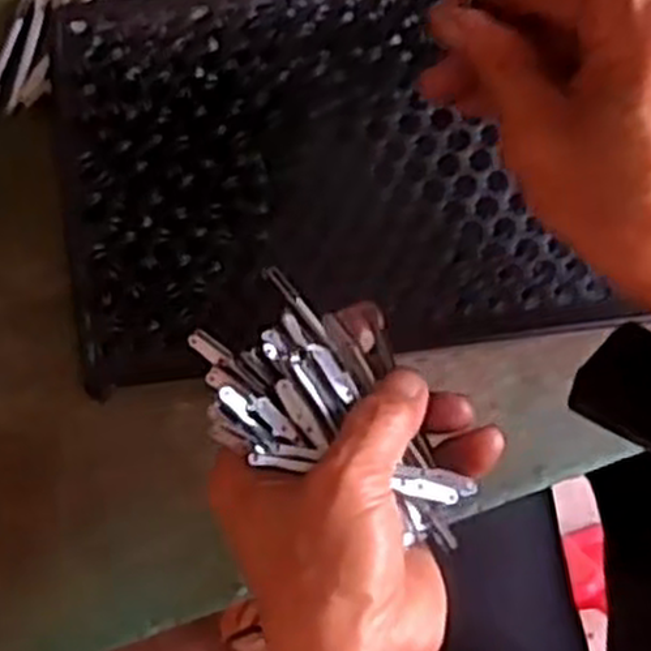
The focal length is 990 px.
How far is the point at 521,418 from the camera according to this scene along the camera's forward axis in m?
0.432

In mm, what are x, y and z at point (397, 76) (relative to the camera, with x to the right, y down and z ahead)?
(25, -88, 371)

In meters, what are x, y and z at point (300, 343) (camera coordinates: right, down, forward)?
(-0.009, 0.007, 0.329)

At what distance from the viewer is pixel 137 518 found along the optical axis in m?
0.427

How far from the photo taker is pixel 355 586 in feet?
0.910

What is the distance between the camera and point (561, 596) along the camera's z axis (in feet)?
1.657

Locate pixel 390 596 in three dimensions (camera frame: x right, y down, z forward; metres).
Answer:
(0.019, 0.080, 0.288)

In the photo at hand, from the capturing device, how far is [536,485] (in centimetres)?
42.6

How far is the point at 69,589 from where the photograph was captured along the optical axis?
41.7cm

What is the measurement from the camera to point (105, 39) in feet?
1.233

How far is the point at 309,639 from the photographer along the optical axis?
0.910 ft

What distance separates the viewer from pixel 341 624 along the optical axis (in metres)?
0.273
